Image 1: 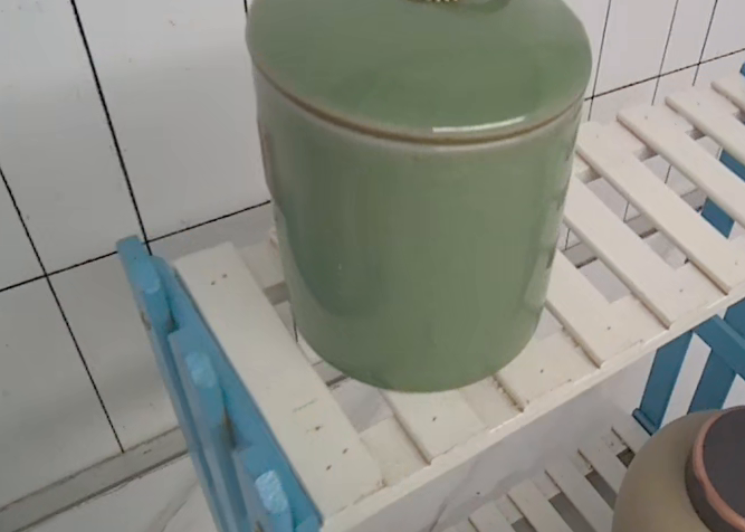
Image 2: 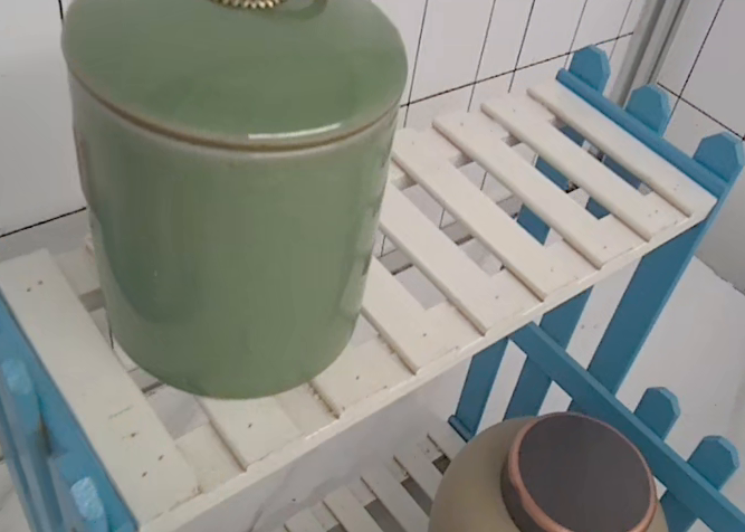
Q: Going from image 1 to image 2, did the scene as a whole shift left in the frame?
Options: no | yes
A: yes
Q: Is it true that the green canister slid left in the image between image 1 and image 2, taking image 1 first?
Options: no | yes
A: yes
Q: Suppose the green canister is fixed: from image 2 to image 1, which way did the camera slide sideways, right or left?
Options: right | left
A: left
